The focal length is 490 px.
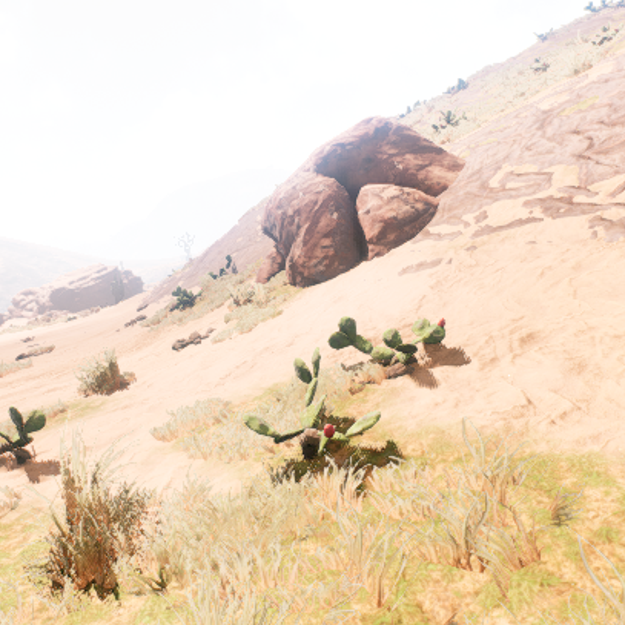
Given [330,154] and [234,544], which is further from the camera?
[330,154]

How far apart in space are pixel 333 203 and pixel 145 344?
4.19 meters

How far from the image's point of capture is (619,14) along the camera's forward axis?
15766mm

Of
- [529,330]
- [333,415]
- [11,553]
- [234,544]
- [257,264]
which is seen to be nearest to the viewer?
[234,544]

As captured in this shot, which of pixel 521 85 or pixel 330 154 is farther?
pixel 521 85

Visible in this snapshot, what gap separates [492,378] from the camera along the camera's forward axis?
311 cm

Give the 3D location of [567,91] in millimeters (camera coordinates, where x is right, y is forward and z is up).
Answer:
(4393, 8560, 3868)

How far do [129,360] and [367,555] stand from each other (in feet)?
22.0

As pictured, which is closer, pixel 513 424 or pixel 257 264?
pixel 513 424

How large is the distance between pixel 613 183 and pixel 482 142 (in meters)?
3.98

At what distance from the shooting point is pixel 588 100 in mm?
7656

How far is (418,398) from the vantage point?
3131 millimetres

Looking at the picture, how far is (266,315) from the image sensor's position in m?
7.03

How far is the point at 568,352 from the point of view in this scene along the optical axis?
3197mm

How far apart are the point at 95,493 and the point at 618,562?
73.4 inches

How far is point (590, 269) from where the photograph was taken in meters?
4.42

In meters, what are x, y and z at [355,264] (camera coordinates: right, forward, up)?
(0.66, 7.83, 0.79)

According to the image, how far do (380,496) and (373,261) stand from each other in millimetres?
5784

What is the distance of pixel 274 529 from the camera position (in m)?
1.93

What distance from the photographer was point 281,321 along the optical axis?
6.54 meters

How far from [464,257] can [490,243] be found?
0.38 metres

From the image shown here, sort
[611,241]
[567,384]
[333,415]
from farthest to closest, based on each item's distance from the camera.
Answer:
[611,241], [333,415], [567,384]

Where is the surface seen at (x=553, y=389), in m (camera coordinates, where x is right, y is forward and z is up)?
(1.30, 2.82, -0.40)
